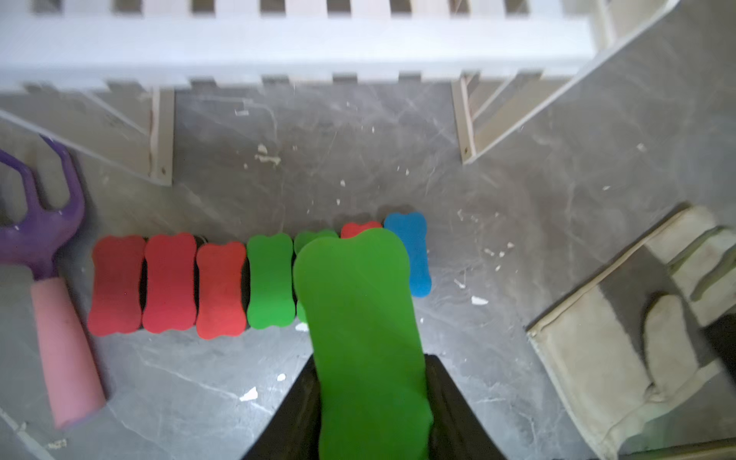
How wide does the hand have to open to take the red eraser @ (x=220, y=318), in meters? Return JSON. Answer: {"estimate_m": 0.032}
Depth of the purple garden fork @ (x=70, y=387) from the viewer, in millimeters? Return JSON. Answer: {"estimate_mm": 184}
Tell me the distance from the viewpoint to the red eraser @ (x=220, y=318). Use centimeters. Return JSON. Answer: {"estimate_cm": 20.1}
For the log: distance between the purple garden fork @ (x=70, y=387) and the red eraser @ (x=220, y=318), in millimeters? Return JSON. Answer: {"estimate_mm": 108}
